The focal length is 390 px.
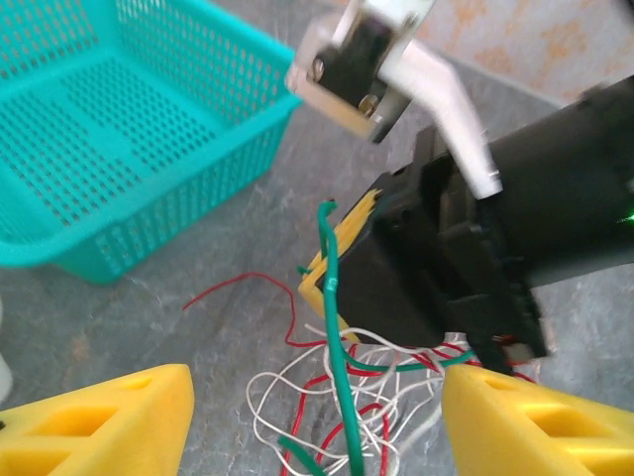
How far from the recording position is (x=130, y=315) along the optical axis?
11.58 inches

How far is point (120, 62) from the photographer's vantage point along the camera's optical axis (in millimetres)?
466

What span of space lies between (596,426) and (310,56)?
11.2cm

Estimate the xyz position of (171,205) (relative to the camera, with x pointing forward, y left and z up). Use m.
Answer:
(0.281, 0.101, 0.024)

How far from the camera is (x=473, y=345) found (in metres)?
0.130

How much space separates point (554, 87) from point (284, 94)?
45.4 cm

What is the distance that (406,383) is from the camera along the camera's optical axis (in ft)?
0.930

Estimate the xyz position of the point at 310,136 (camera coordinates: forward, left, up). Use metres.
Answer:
(0.425, 0.002, 0.112)

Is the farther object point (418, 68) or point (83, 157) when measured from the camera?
point (83, 157)

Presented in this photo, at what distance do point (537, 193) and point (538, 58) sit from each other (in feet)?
1.839

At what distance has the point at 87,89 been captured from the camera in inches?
17.03

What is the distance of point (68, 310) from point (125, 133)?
19.7 cm

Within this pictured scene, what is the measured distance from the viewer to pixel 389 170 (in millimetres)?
406

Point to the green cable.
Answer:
(334, 328)

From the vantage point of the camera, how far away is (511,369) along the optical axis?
0.131 metres

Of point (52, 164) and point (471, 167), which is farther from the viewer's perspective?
point (52, 164)

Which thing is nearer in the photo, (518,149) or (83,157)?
(518,149)

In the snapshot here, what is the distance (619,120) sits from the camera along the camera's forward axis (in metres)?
0.111
